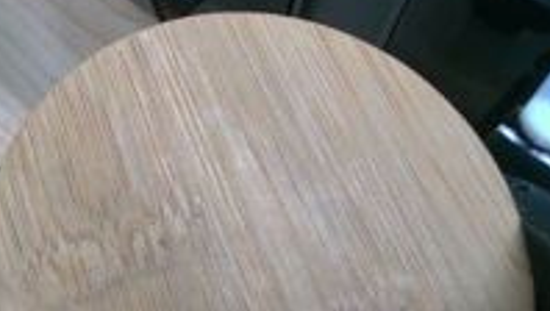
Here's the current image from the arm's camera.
Query: Give me the range from the camera to the round bamboo lid at (254, 254). [centimeters]
Result: Approximately 7 centimetres
Query: Report the point-to-point distance between the round bamboo lid at (254, 254) and pixel (381, 98). [centimeters]
Result: Approximately 3 centimetres
Query: Not the pixel distance, the real one: how far is pixel (312, 226) from pixel (193, 48) in centimeters?
Result: Approximately 3 centimetres
